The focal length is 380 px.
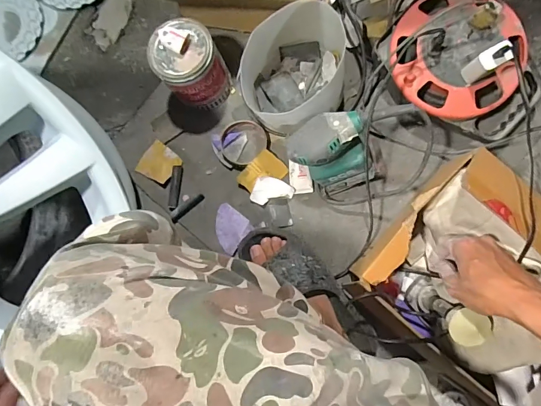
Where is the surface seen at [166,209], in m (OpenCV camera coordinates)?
(-0.190, 0.013, 0.694)

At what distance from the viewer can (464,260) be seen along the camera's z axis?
1.349 feet

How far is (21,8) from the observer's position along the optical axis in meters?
0.759

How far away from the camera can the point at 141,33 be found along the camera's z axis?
29.52 inches

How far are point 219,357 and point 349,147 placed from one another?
1.297 ft

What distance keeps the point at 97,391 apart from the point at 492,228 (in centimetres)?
45.5

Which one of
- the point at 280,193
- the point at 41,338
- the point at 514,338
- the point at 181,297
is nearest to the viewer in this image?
the point at 41,338

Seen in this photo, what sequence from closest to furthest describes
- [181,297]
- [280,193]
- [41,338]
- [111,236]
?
1. [41,338]
2. [181,297]
3. [111,236]
4. [280,193]

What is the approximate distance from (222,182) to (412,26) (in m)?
0.401

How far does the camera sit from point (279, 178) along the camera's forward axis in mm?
682

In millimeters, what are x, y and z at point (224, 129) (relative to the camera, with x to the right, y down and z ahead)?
(-84, -134, 694)

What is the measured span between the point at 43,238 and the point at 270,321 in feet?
1.323

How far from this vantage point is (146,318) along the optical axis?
23.8 centimetres

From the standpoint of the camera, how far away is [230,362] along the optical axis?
0.821 ft

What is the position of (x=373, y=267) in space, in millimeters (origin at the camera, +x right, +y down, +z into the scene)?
(135, 86, 504)

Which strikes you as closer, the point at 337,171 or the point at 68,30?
the point at 337,171

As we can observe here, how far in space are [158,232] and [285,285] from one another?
0.458 feet

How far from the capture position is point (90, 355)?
0.723ft

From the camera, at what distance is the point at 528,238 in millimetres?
425

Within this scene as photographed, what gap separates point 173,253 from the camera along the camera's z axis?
1.005 feet

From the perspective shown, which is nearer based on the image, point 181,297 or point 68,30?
point 181,297

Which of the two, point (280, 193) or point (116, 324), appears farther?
point (280, 193)

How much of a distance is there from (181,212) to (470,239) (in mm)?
458
